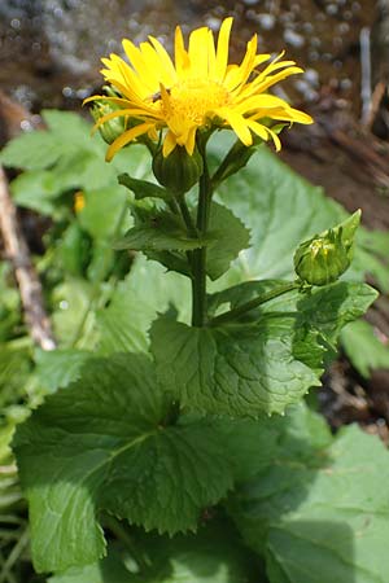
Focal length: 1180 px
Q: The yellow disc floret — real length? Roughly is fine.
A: My estimate is 5 centimeters.
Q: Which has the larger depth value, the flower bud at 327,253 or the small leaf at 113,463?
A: The small leaf is the farther one.
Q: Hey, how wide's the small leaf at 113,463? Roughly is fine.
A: 6 centimeters
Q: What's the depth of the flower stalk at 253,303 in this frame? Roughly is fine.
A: Roughly 30 centimeters from the viewpoint.
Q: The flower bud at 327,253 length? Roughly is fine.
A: Roughly 2 centimeters at its longest.
